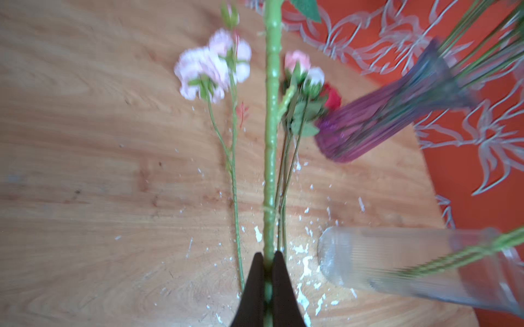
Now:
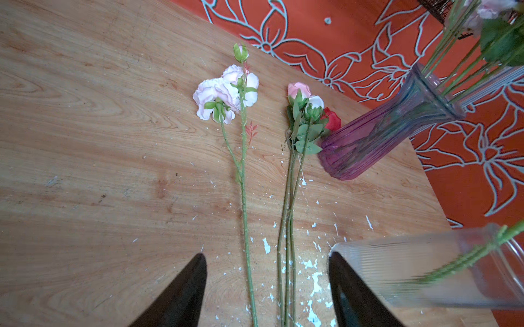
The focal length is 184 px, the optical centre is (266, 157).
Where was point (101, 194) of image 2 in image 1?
[75, 189]
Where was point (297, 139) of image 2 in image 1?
[293, 119]
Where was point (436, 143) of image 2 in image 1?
[436, 119]
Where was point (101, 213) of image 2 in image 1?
[77, 211]
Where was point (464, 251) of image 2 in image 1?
[455, 250]
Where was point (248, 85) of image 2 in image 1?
[239, 57]
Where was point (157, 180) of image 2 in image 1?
[138, 171]
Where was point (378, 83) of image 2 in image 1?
[385, 52]
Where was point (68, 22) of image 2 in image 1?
out of view
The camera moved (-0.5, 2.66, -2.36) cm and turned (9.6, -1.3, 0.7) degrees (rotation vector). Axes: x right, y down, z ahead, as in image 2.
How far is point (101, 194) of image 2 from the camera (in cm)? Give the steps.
Same point in image 1: (75, 189)
Lens distortion: small
Corrected for the turn = (75, 189) rotated by (-9.6, 1.3, -0.7) degrees = (76, 223)
Parallax in y = 223 - 194 = 29 px
Pixels from centre = 223 - 157 = 66 px
Depth = (focal length · move down - pixels from centre · move ahead) / parallax = (184 · 2.66 - 66 · (-2.36)) / 29 = (489.44 - (-155.76)) / 29 = 645.2 / 29 = 22.2 cm
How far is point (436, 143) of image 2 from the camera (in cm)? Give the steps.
Same point in image 1: (436, 119)
Lens distortion: small
Corrected for the turn = (436, 119) rotated by (-9.6, 1.3, -0.7) degrees = (440, 148)
Parallax in y = 148 - 143 = 5 px, too small to triangulate
Depth ≈ 71.1 cm
